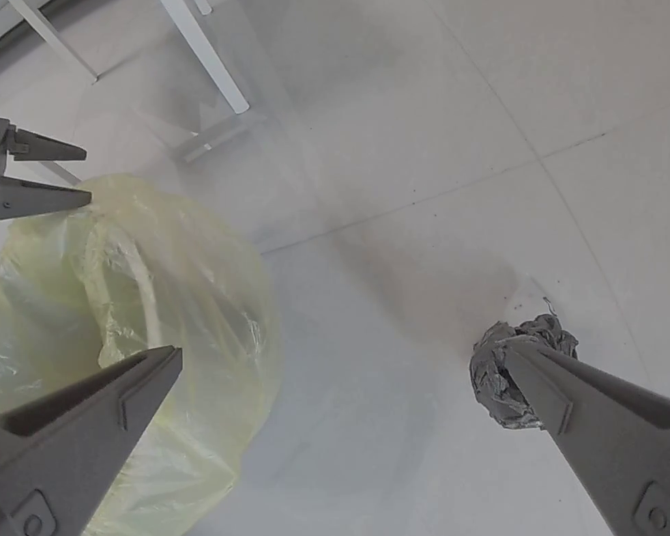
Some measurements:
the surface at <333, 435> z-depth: 38.5 centimeters
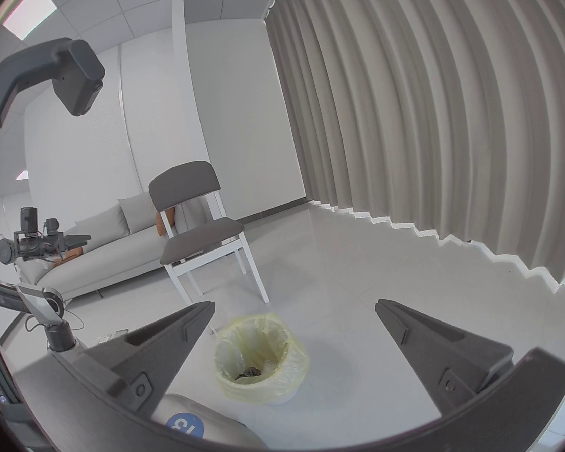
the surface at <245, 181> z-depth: 219.5 centimeters
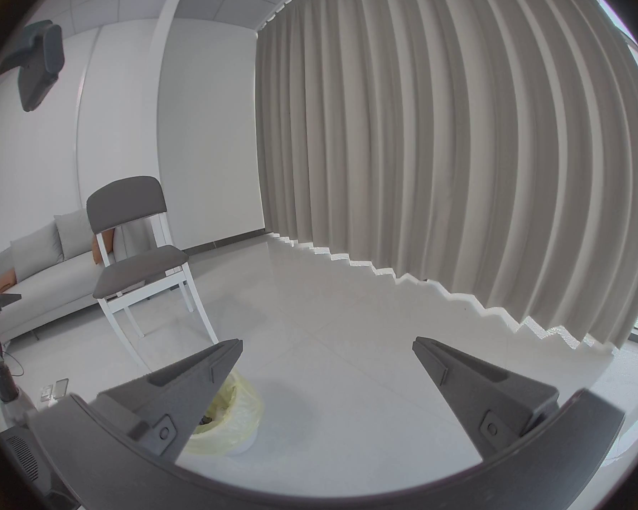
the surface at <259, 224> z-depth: 238.1 centimeters
